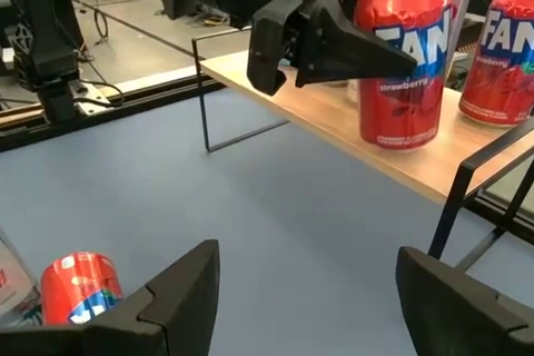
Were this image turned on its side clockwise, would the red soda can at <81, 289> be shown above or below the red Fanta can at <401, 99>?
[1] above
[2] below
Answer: [1]
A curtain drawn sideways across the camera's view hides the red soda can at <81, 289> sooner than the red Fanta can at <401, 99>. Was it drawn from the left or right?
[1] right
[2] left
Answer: [2]
